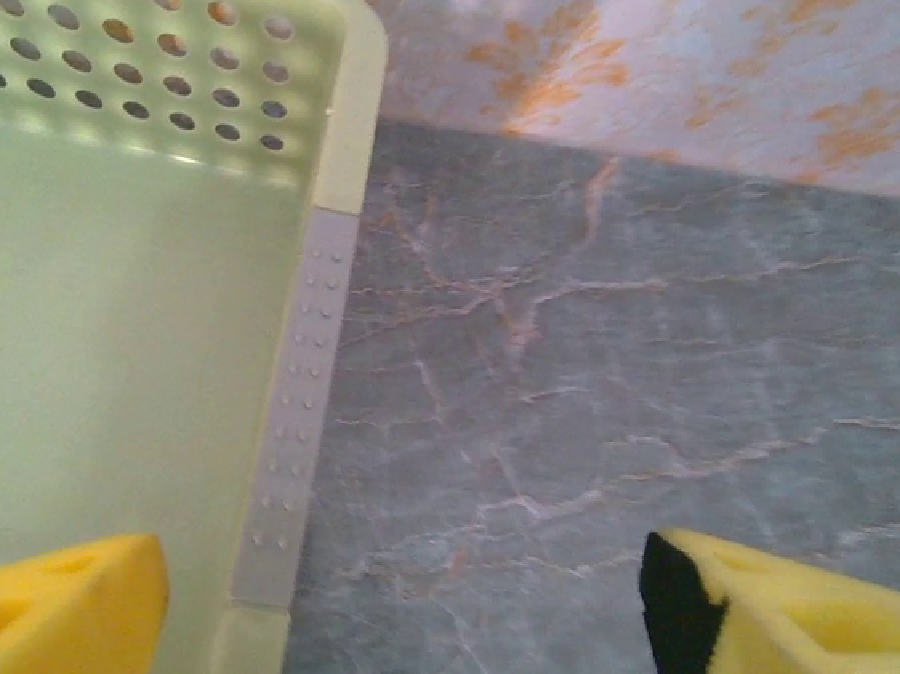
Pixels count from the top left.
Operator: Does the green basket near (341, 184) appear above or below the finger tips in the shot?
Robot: Above.
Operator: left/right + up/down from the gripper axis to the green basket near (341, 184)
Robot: Left by 0.013 meters, up by 0.040 meters.
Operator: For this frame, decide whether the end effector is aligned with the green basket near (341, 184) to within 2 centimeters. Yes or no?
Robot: no
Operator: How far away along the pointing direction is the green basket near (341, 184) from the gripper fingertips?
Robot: Approximately 0.069 meters.
